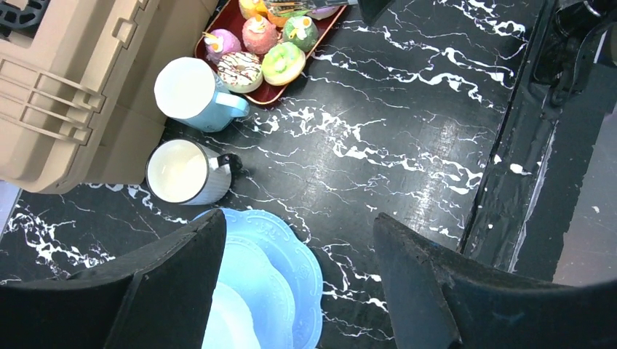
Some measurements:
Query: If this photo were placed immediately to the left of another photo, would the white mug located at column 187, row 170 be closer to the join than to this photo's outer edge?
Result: No
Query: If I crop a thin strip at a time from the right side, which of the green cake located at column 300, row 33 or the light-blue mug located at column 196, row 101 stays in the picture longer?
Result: The light-blue mug
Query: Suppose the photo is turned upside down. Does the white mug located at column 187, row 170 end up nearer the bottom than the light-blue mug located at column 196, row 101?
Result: No
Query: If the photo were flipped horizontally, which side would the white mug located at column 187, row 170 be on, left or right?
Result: Right
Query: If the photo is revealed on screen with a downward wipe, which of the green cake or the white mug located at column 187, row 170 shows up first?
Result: The green cake
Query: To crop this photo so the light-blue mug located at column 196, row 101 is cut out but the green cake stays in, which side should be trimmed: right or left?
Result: Left
